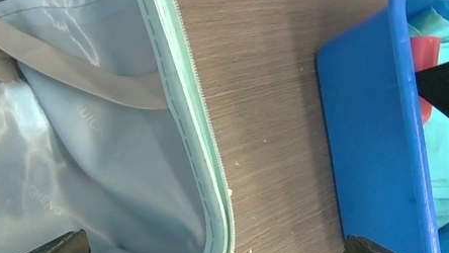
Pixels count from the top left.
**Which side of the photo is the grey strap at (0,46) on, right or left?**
Left

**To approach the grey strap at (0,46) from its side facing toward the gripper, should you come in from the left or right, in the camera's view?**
Right

